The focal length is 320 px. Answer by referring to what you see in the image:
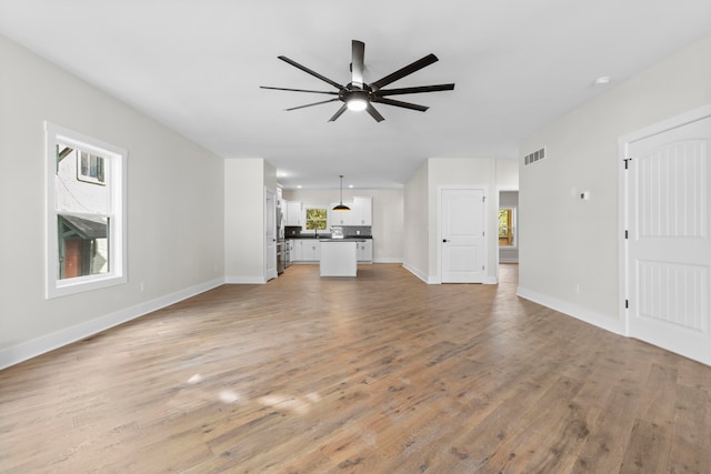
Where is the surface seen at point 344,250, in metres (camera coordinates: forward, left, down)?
(8.24, 0.27, 0.34)

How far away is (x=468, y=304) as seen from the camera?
16.0 feet

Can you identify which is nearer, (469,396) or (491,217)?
(469,396)

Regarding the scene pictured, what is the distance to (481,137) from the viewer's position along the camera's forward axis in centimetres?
548

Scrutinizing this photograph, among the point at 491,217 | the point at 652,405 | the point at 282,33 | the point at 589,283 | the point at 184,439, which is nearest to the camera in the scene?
the point at 184,439

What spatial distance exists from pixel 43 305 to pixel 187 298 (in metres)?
2.50

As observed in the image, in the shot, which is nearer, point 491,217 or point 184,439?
point 184,439

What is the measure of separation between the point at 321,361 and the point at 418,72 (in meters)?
2.89

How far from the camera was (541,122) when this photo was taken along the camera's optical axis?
4.73m

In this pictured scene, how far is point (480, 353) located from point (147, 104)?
4788 mm

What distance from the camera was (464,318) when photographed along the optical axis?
4.11 meters

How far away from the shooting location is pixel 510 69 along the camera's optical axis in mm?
3197

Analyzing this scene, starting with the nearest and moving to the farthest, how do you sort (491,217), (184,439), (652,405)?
1. (184,439)
2. (652,405)
3. (491,217)

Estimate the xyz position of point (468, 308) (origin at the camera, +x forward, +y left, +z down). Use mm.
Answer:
(4664, -1644, 1037)

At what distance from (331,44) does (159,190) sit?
3446 mm

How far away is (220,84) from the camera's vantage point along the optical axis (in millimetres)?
3496

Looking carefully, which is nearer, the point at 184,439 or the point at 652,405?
the point at 184,439

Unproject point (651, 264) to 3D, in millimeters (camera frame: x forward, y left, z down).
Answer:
(3156, -2922, 274)

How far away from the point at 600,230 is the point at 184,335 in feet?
15.9

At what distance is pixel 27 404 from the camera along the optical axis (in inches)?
79.5

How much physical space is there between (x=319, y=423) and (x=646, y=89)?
13.9 feet

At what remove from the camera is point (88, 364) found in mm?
2666

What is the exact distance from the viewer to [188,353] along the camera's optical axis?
9.50 feet
